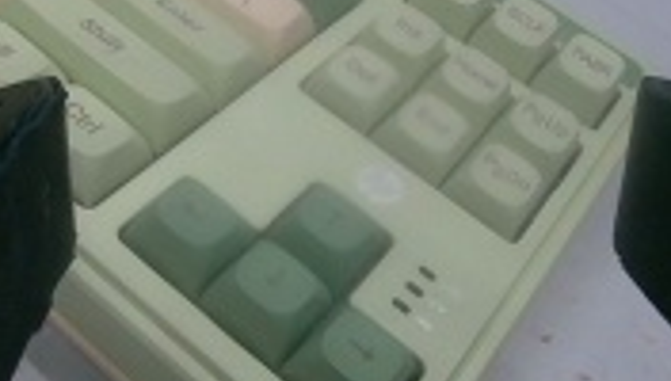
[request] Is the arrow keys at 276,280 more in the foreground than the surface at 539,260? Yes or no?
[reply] yes
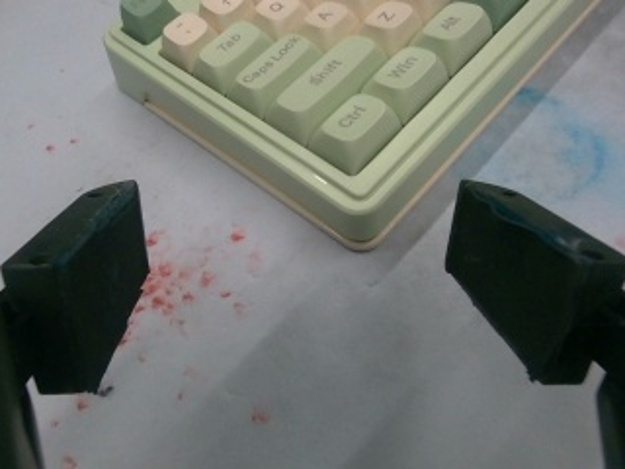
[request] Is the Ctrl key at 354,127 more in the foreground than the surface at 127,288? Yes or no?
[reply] no
